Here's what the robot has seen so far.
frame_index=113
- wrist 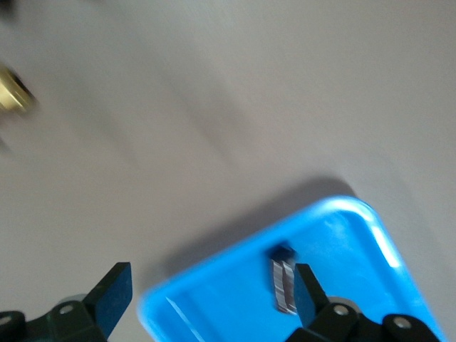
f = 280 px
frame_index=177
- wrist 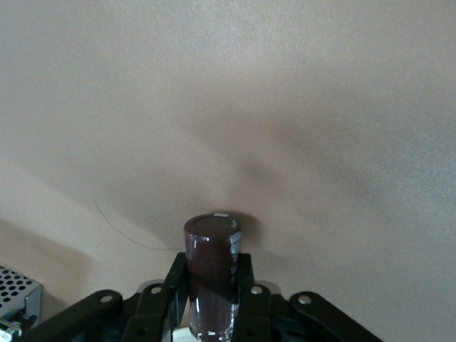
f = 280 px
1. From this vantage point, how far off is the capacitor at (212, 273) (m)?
0.132 m
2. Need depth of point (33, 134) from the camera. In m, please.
0.171 m
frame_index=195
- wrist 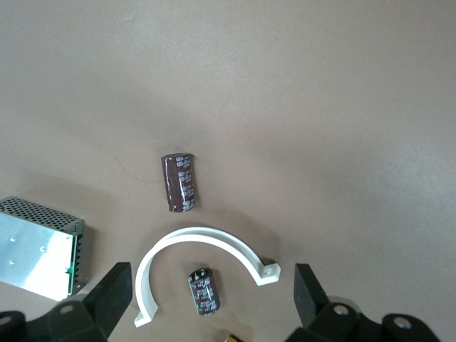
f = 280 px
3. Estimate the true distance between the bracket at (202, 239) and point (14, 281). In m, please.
0.253 m
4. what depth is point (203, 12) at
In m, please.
0.276 m
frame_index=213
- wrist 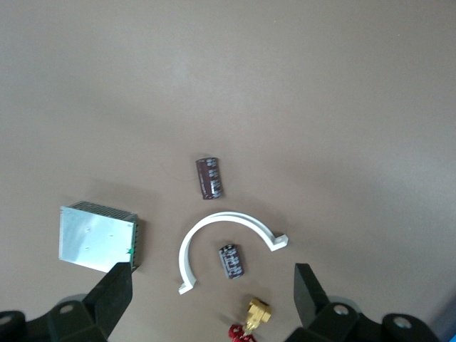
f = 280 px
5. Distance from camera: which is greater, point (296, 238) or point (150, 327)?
point (150, 327)
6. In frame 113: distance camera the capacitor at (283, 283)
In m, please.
0.269 m
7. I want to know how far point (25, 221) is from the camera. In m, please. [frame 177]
0.196 m
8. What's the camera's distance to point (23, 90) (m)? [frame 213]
0.470 m
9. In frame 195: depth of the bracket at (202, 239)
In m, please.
0.309 m
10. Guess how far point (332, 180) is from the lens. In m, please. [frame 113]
0.269 m
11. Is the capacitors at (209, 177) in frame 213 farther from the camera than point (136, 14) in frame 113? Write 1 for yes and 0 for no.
1
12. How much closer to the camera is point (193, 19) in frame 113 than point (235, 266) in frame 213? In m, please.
0.188 m
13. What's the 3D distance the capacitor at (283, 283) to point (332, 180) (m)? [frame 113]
0.112 m
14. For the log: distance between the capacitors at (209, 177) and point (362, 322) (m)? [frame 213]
0.325 m
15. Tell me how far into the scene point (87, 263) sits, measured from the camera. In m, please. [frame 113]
0.316 m
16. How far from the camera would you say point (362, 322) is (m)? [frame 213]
0.101 m
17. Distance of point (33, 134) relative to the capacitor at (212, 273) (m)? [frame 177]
0.140 m
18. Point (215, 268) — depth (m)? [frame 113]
0.266 m
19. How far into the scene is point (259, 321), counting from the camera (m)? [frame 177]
0.091 m
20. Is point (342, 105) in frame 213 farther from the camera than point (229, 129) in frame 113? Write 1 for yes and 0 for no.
1
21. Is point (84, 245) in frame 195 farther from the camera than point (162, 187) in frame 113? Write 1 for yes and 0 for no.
1
